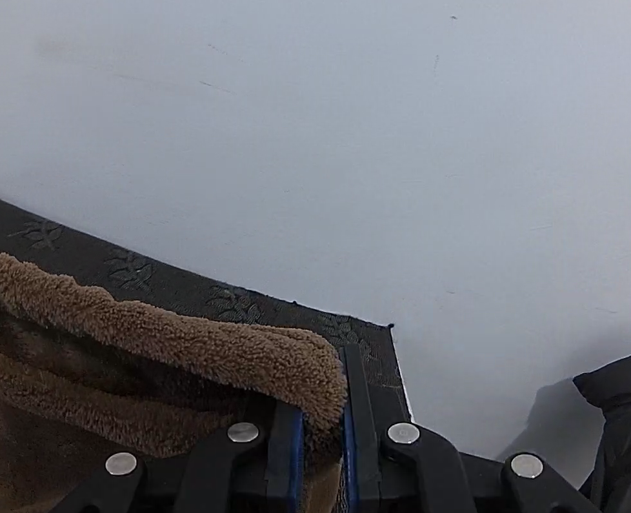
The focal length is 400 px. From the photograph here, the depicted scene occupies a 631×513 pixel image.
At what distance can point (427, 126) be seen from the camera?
0.513 meters

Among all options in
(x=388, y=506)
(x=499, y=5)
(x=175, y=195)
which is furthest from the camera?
(x=175, y=195)

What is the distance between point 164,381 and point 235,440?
0.145 feet

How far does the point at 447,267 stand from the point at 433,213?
3.67 inches

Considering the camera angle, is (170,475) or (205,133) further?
(205,133)

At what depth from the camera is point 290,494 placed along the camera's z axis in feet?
0.212

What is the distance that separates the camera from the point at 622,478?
1.293 feet

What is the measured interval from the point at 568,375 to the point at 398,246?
0.485m

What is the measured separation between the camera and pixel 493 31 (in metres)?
0.445

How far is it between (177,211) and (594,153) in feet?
2.168

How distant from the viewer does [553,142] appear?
50.8cm

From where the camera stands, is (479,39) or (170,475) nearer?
(170,475)

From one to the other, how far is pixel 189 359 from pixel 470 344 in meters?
0.651

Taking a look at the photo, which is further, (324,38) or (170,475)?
(324,38)

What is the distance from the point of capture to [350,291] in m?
0.621

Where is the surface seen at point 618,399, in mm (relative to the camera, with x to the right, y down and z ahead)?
(519, 255, 510)

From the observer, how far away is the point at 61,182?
554 millimetres

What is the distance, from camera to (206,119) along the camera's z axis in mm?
514

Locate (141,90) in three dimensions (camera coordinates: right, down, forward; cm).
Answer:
(-24.9, -23.3, 49.4)

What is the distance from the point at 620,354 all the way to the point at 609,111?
1.688ft

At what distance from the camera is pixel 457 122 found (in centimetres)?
50.8

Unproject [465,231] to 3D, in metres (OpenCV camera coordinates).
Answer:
(0.226, -0.036, 0.573)

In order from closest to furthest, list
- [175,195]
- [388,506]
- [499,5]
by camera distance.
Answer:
[388,506], [499,5], [175,195]
